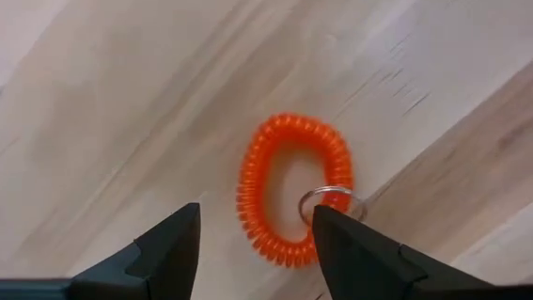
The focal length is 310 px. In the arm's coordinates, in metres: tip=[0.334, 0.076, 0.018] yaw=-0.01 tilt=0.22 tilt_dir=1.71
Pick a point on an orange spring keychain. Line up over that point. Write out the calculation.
Orange spring keychain: at (293, 187)
Spot straight below the gripper: (261, 215)
Gap right in the picture ≈ 0.013 m
Gap up in the picture ≈ 0.009 m
Picture right, in the arm's axes = (cos(yaw), sin(yaw)) = (cos(-0.01), sin(-0.01)) = (1.000, -0.010)
Picture up, in the arm's axes = (-sin(yaw), cos(yaw)) = (0.010, 1.000)
Move = gap right × picture right + gap up × picture up = 0.013 × (1.000, -0.010) + 0.009 × (0.010, 1.000) = (0.013, 0.009) m
Target = tip + move = (0.334, 0.076) + (0.013, 0.009) = (0.347, 0.085) m
Distance to move = √(0.013² + 0.009²) = 0.016 m
Lined up before moving (within 0.02 m)? 0.016 < 0.02, so yes
